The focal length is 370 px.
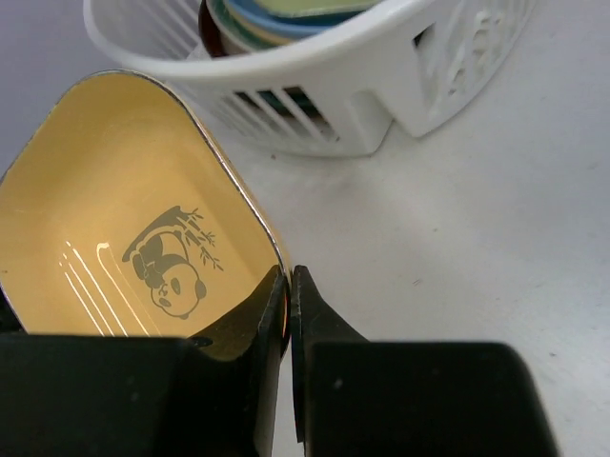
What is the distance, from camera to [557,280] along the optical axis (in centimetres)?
25.4

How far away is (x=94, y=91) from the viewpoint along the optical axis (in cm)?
17.0

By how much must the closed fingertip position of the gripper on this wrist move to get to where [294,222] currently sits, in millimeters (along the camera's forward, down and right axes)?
(211, -28, -4)

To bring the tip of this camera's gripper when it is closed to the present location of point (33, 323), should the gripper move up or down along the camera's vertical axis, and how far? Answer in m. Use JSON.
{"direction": "down", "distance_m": 0.031}

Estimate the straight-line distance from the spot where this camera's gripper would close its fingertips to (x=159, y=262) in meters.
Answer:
0.086

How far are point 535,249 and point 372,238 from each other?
122 millimetres

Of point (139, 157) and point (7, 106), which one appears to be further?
point (7, 106)

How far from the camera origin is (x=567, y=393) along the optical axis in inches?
9.12

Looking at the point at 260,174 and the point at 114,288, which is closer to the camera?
the point at 114,288

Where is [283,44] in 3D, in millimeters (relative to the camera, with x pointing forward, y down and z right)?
(281, -144, -16)

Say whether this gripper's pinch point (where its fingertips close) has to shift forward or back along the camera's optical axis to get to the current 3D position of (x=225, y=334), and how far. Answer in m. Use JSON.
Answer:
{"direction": "back", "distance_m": 0.068}

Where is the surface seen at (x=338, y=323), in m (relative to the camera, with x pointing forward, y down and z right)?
(0.090, 0.022, 0.008)

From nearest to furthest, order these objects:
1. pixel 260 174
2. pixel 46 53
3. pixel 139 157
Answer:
pixel 139 157, pixel 260 174, pixel 46 53

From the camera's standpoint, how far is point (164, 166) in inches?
7.62

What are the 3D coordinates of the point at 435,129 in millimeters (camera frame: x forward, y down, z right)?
(330, -94, 115)

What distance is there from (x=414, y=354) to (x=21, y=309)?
0.760 feet

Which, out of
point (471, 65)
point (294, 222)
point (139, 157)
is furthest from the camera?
point (294, 222)

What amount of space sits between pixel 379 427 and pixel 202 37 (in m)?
0.386

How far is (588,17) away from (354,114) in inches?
8.68

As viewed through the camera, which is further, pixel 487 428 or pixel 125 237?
pixel 125 237

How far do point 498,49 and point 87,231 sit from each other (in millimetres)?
337

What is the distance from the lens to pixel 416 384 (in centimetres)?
3.2

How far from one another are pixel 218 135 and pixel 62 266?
27.3 cm

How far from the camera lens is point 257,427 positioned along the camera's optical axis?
0.068 metres

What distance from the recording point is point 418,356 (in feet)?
0.110

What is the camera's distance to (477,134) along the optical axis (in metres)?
0.312

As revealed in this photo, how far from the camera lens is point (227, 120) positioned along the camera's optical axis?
35.7 centimetres
